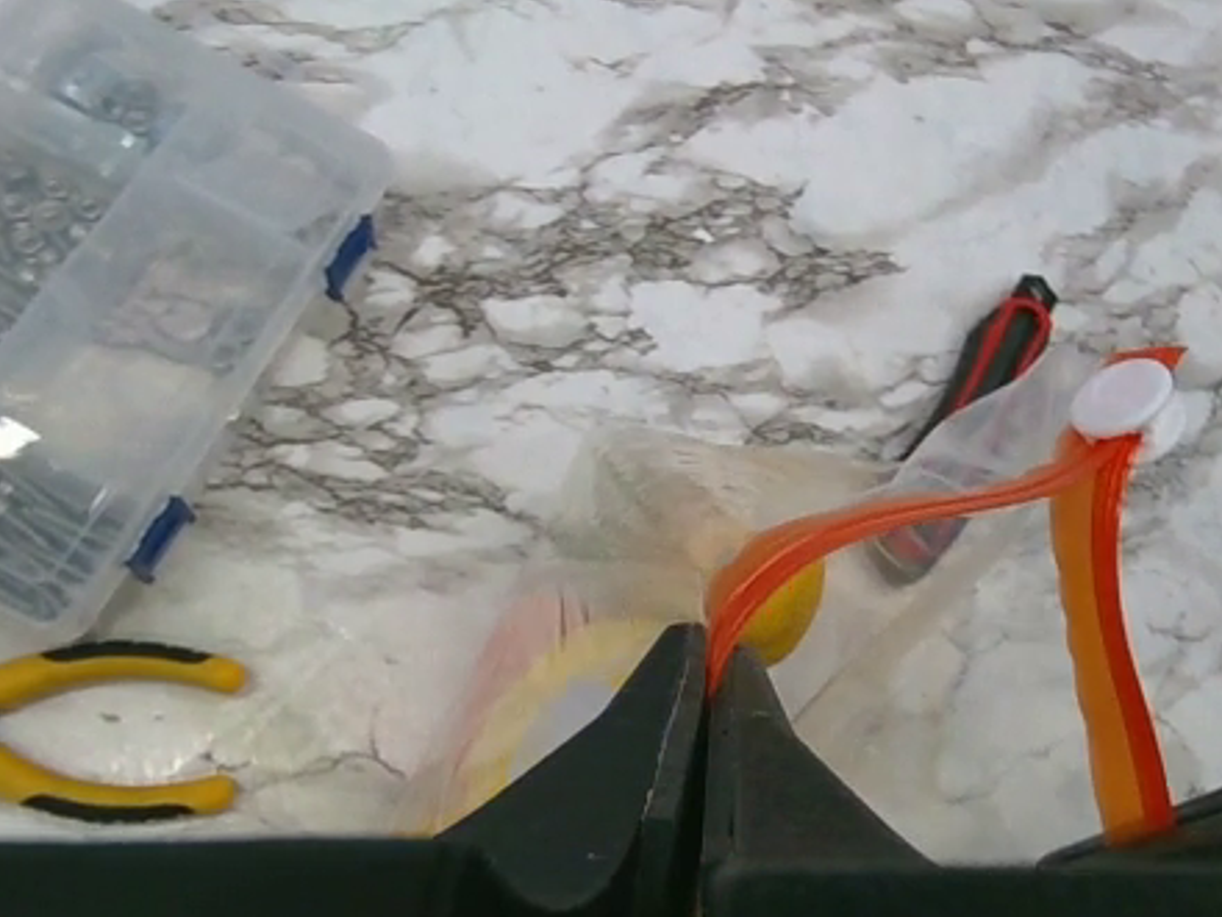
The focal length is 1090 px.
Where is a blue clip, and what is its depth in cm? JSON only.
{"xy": [154, 546], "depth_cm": 33.8}
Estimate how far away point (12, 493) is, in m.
0.331
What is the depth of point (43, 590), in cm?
32.0
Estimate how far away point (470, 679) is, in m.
0.389
